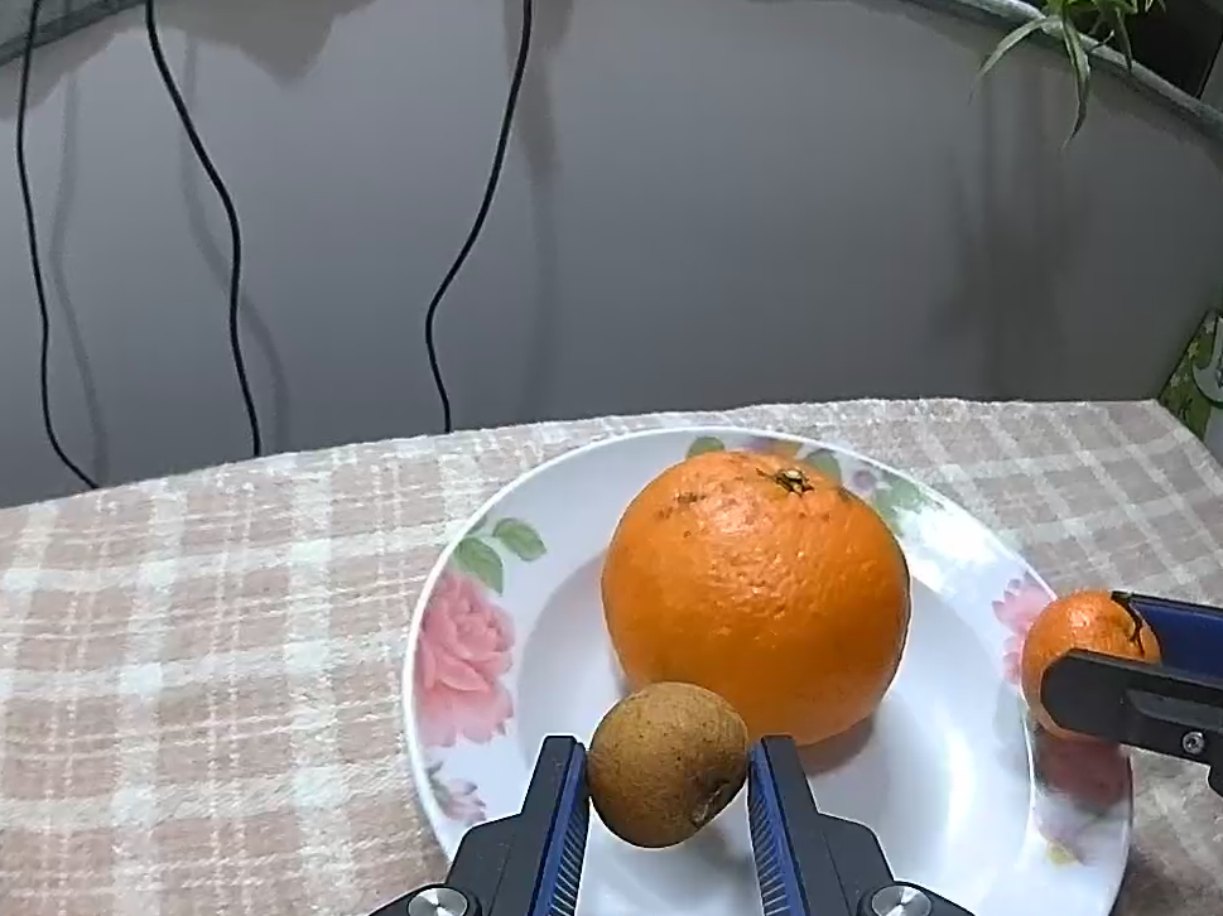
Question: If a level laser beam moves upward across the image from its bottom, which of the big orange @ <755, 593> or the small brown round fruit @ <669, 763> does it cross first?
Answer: The small brown round fruit.

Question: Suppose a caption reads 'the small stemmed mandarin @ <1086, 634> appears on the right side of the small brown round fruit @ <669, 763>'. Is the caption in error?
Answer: No.

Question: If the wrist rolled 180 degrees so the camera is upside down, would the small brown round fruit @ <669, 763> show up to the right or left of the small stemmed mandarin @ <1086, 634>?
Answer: Right.

